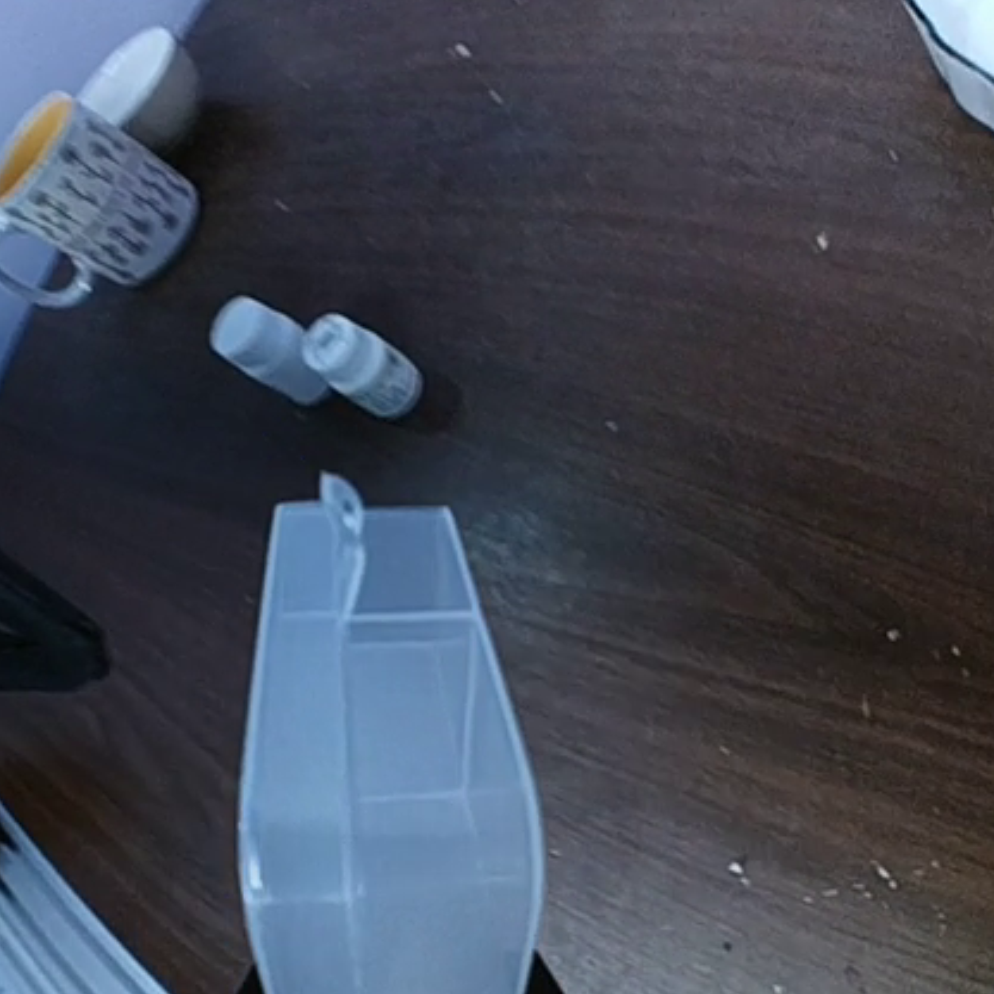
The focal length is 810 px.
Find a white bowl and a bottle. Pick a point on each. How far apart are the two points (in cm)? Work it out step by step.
White bowl: pixel (146, 89), depth ≈ 47.9 cm
Bottle: pixel (258, 339), depth ≈ 34.6 cm
Gap in the image plane ≈ 25.0 cm
Depth gap = 47.9 - 34.6 = 13.3 cm
Total distance = √(gap in the image plane² + depth gap²) = √(25.0² + 13.3²) = 28.3 cm
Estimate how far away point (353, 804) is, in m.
0.065
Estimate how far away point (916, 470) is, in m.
0.230
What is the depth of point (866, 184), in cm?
25.9
